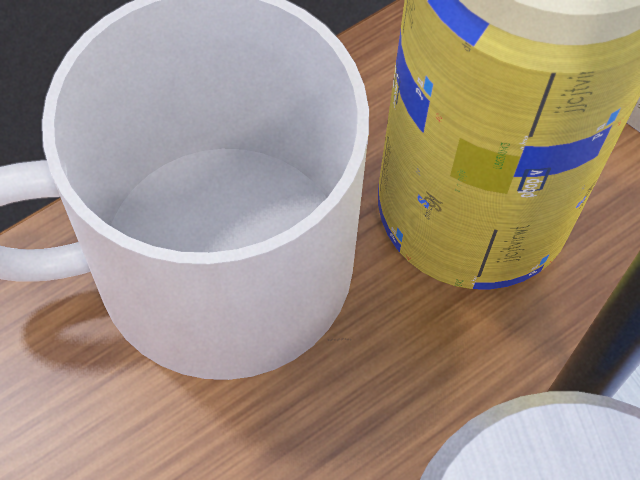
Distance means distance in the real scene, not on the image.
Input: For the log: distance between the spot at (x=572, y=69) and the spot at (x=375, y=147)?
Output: 14.7cm
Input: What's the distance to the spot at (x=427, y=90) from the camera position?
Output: 28.6cm
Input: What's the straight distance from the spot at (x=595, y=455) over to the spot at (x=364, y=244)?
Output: 15.5cm
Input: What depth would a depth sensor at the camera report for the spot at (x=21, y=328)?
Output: 36.5cm
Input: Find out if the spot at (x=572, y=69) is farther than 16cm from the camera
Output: yes
